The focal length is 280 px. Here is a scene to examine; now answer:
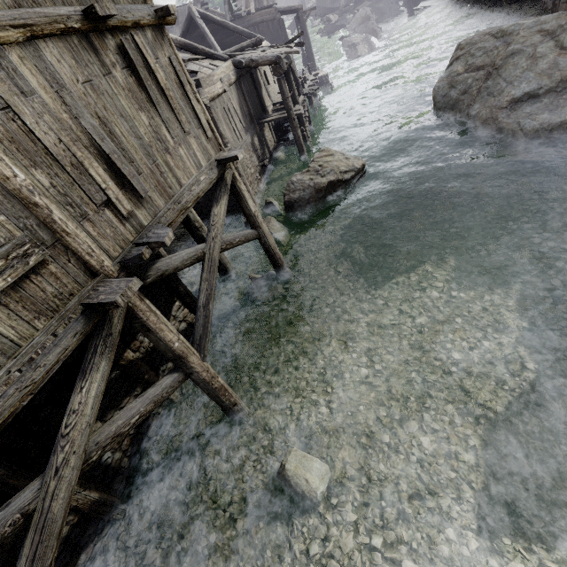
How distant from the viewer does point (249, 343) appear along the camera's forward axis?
8477mm

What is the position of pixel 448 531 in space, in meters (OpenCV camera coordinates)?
(2.64, 3.95, 4.53)

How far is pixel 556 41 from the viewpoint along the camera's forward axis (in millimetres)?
10336

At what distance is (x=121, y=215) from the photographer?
437 cm

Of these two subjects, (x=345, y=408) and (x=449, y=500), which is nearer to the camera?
(x=449, y=500)

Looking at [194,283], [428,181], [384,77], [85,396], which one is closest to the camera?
[85,396]

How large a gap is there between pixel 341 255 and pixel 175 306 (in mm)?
5795

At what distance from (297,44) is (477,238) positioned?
46.6 ft

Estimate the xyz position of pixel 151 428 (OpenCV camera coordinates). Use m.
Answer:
(-3.26, 3.59, 7.03)

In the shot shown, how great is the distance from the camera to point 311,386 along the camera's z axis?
6.99 meters

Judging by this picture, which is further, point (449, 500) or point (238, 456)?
point (238, 456)

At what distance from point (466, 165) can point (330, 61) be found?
125 feet

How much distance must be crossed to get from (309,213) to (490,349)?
26.9ft

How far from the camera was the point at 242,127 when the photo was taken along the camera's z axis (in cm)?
1406

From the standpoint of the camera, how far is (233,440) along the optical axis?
657 cm

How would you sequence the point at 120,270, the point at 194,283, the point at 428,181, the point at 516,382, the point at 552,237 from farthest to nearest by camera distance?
the point at 428,181, the point at 194,283, the point at 552,237, the point at 516,382, the point at 120,270

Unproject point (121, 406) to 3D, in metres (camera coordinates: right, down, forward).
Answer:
(-3.66, 2.78, 6.42)

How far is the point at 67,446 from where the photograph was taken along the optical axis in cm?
344

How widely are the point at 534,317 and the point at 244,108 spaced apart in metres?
15.1

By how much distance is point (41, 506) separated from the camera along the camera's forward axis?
10.5 feet

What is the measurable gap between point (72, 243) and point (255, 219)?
5239 mm

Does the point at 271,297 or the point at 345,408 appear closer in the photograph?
the point at 345,408

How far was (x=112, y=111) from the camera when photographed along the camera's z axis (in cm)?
442
